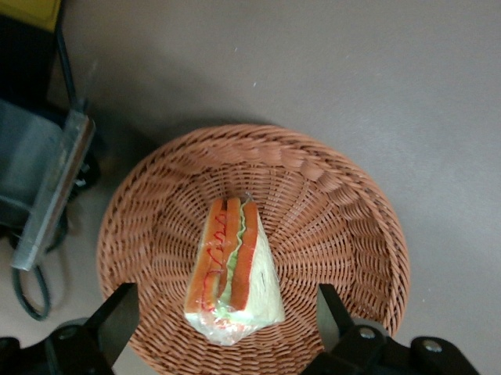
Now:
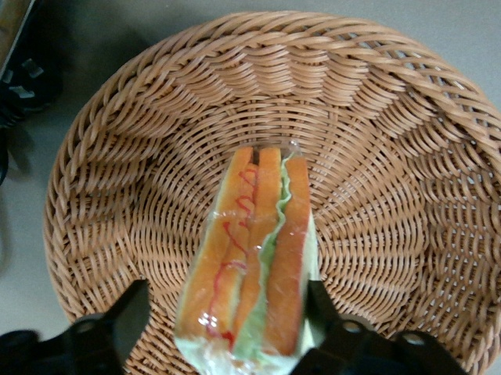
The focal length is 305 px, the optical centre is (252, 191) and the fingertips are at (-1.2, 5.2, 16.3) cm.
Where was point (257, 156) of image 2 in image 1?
[226, 204]
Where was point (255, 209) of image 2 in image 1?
[225, 238]
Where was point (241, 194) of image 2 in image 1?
[216, 231]
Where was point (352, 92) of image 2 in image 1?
[280, 158]
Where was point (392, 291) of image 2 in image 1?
[337, 285]
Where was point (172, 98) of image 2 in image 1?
[169, 175]
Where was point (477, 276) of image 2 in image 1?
[380, 267]
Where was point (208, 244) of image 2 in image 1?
[199, 262]
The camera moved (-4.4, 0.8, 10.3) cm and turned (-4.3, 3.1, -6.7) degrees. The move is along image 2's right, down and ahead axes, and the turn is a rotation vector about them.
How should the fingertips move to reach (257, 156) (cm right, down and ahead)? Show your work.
Same point in image 1: (226, 204)
Lens distortion: small
Corrected for the turn = (226, 204) rotated by (4.3, -3.1, 6.7) degrees = (209, 177)
Parallax in x = 209 - 257 = -48 px
Pixels from centre = 209 - 252 = -43 px
Depth = (focal length * move right - pixels from centre * move ahead) / parallax = (305 * (-4.4) - (-43) * 10.3) / (-48) = (-1342 - (-442.9)) / (-48) = -899.1 / (-48) = 18.7 cm
Right of the camera = (x - centre x) * depth / focal length = (257 - 252) * 18.7 / 305 = 0.3 cm
Down from the camera = (y - centre y) * depth / focal length = (156 - 191) * 18.7 / 305 = -2.1 cm
Offset = (right, down, depth) - fingertips = (0.3, -2.1, 18.7) - (-1.2, 5.2, 16.3) = (1.5, -7.3, 2.4) cm
Between the fingers? no
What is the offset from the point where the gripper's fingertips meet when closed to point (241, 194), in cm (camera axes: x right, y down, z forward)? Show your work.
Same point in image 1: (216, 231)
Lens distortion: small
Corrected for the turn = (216, 231) rotated by (4.3, -3.1, 6.7) degrees = (196, 203)
Parallax in x = 196 - 241 = -45 px
Pixels from centre = 196 - 252 = -56 px
Depth = (focal length * move right - pixels from centre * move ahead) / parallax = (305 * (-4.4) - (-56) * 10.3) / (-45) = (-1342 - (-576.8)) / (-45) = -765.2 / (-45) = 17.0 cm
Right of the camera = (x - centre x) * depth / focal length = (241 - 252) * 17.0 / 305 = -0.6 cm
Down from the camera = (y - centre y) * depth / focal length = (194 - 191) * 17.0 / 305 = 0.2 cm
Offset = (right, down, depth) - fingertips = (-0.6, 0.2, 17.0) - (-1.2, 5.2, 16.3) = (0.6, -5.0, 0.7) cm
Between the fingers? no
